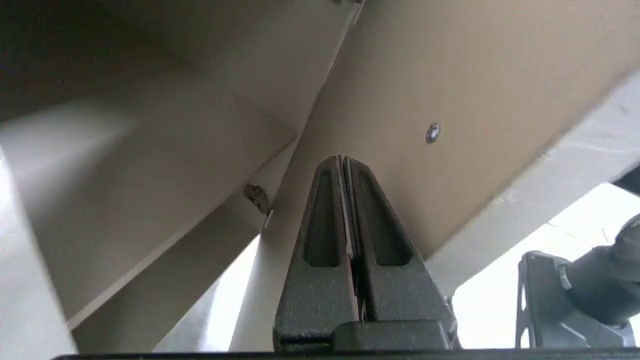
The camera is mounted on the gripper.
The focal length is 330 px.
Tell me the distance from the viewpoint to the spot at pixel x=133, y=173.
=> The spot at pixel x=133, y=173 sits about 14.5 inches away.
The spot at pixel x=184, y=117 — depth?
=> Roughly 18.6 inches from the viewpoint.
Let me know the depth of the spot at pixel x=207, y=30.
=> Maybe 21.0 inches.
